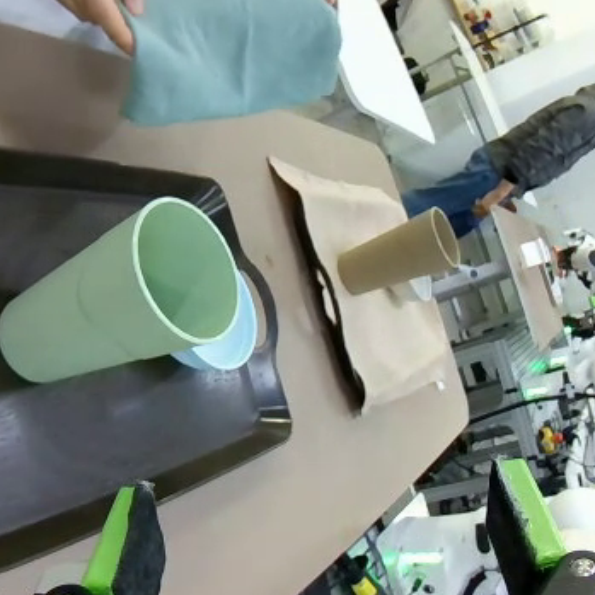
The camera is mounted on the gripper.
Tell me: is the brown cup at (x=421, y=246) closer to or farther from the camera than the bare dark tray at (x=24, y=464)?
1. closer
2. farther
2.
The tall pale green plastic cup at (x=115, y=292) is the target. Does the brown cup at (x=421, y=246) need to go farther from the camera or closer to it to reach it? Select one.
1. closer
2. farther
1.
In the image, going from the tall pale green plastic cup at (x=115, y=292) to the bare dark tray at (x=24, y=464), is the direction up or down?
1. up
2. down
2.
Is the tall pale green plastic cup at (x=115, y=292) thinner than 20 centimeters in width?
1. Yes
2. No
1.
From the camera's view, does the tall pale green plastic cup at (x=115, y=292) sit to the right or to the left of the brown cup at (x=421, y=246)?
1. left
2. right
1.
